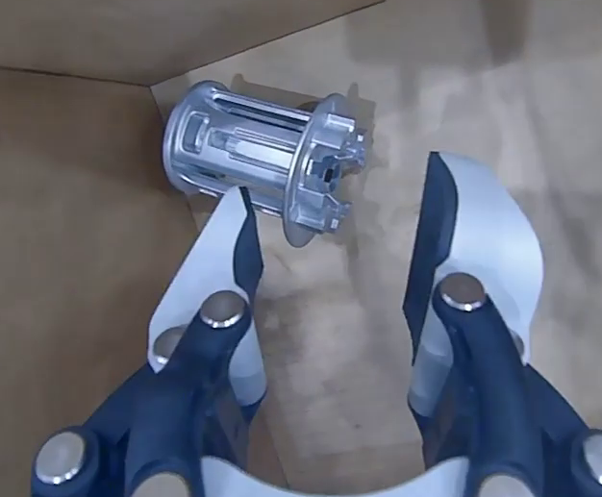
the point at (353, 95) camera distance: 7.6 inches.
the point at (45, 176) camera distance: 5.9 inches.
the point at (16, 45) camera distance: 5.0 inches.
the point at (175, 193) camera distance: 8.4 inches.
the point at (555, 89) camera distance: 6.8 inches.
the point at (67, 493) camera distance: 3.0 inches.
